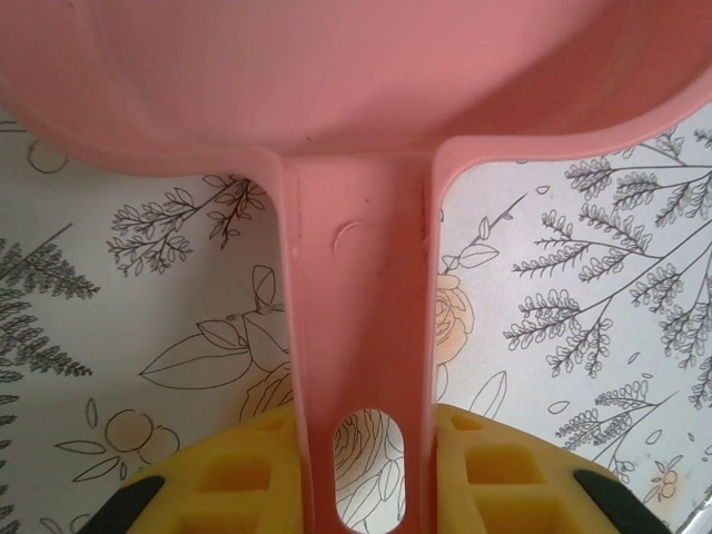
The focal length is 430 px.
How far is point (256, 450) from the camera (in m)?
0.071
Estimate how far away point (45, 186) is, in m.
0.098
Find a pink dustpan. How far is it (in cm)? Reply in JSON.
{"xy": [354, 106], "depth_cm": 9.3}
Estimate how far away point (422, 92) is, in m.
0.094
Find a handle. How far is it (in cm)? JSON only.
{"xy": [357, 225], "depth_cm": 6.8}
